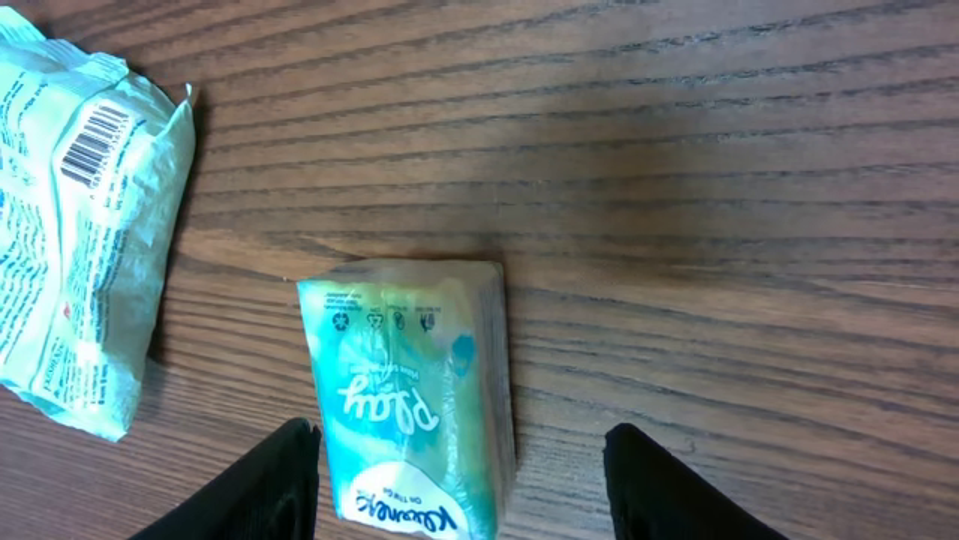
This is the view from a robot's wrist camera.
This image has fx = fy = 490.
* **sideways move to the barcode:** left: 11 centimeters
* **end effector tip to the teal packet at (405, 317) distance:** 4 centimeters
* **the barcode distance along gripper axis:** 6 centimeters
